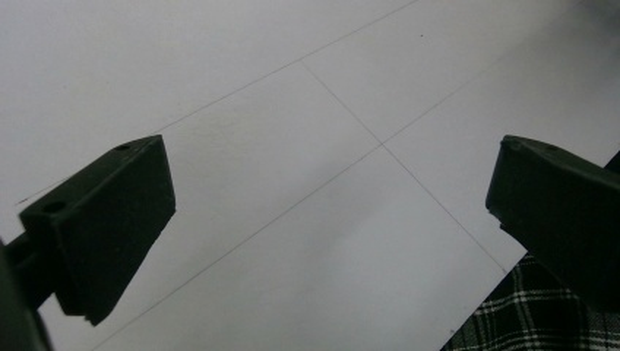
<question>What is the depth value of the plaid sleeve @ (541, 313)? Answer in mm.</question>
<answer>171 millimeters</answer>
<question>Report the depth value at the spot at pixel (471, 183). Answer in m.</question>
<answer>0.211 meters</answer>
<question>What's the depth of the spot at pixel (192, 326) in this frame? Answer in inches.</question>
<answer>6.2 inches</answer>
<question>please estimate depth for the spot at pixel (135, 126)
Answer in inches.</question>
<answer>8.0 inches</answer>
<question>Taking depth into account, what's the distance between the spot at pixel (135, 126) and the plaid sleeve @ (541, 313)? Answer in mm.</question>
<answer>264 millimeters</answer>
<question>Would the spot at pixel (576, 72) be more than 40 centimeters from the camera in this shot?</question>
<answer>no</answer>
